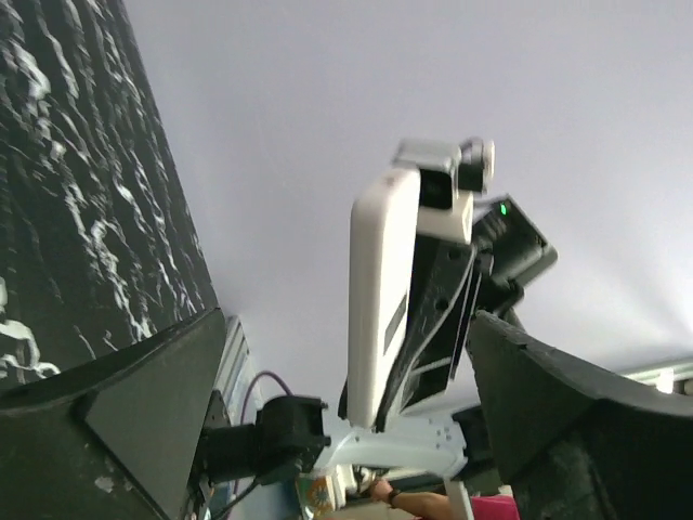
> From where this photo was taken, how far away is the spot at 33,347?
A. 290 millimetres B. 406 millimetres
A
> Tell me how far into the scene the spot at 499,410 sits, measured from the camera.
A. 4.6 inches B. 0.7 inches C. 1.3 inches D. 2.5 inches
A
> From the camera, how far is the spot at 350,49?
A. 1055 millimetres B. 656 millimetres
B
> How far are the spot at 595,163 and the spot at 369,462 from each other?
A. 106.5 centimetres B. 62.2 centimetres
B
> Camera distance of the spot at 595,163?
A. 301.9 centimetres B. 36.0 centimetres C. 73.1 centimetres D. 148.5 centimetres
C
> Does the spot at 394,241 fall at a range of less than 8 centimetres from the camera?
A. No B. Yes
A
